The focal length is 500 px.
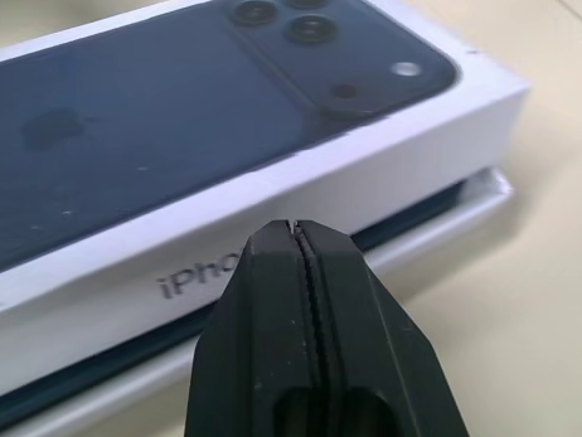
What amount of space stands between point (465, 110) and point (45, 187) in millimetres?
98

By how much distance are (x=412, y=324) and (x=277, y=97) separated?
7.1 centimetres

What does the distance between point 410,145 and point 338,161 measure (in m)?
0.020

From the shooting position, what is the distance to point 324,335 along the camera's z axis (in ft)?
0.213

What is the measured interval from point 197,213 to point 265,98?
1.56 inches

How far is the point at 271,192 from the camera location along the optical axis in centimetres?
10.1

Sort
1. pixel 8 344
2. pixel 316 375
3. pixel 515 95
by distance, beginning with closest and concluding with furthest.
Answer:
pixel 316 375 → pixel 8 344 → pixel 515 95

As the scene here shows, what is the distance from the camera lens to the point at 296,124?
11.5 cm

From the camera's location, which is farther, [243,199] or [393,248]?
[393,248]

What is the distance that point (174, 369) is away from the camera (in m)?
0.111

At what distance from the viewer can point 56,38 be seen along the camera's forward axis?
0.461ft

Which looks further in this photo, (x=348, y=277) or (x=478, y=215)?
(x=478, y=215)

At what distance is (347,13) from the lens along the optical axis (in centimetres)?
14.9

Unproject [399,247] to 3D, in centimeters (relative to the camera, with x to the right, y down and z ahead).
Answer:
(2.9, 0.8, 13.8)

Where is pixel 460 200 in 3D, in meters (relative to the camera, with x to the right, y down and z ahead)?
(0.050, -0.005, 0.151)

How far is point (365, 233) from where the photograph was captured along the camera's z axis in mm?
130

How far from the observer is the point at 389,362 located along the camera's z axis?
6.3 cm

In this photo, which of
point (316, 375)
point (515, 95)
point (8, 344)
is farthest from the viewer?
point (515, 95)

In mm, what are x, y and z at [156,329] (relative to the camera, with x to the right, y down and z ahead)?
(-29, 24, 108)

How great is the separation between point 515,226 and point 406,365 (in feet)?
0.399

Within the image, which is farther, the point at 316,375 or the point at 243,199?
the point at 243,199

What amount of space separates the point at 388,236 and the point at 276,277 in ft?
0.237

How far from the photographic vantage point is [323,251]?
7.7cm
